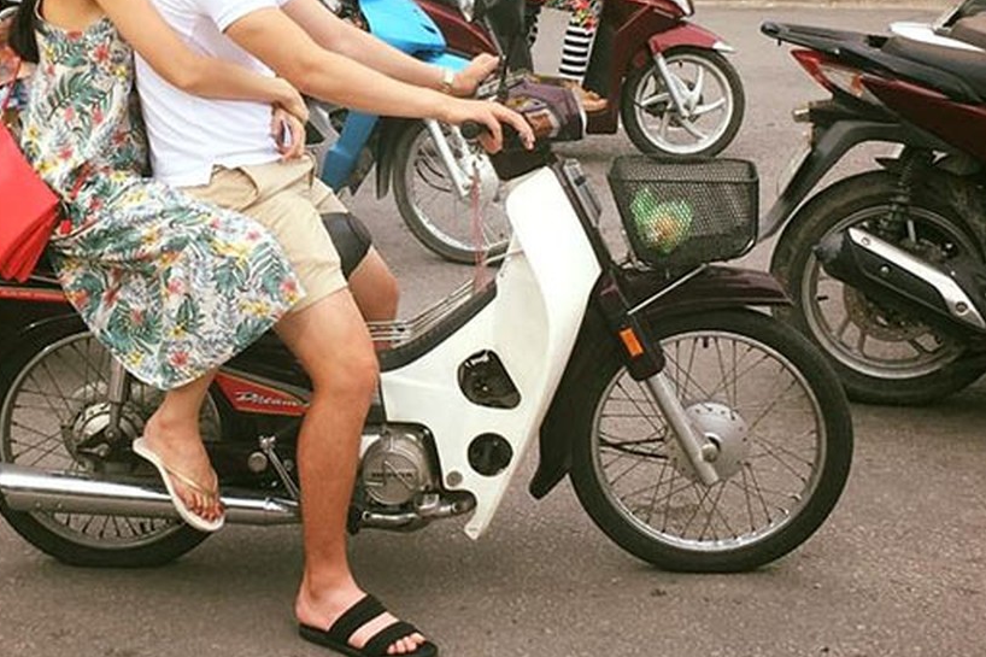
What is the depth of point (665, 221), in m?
3.936
